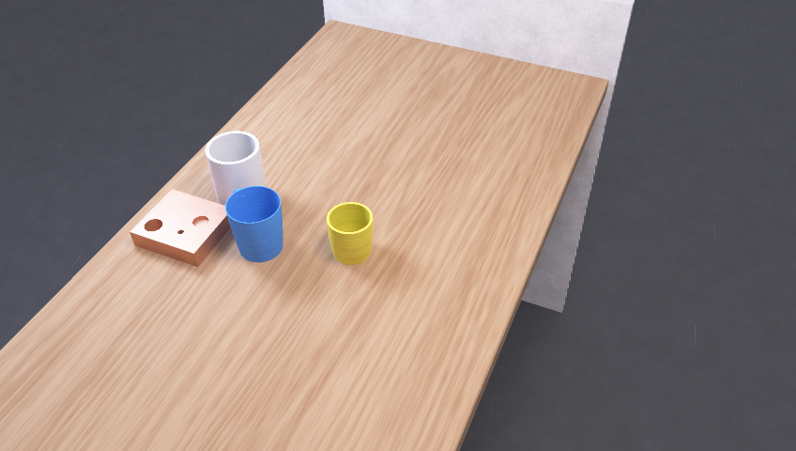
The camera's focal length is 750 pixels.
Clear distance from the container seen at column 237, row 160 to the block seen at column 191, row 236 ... 0.007 m
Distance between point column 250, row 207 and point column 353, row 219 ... 0.141 m
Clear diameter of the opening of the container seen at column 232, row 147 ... 0.064 m
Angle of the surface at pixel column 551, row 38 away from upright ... 0°
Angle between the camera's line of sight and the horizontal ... 44°
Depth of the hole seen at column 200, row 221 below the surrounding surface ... 0.007 m
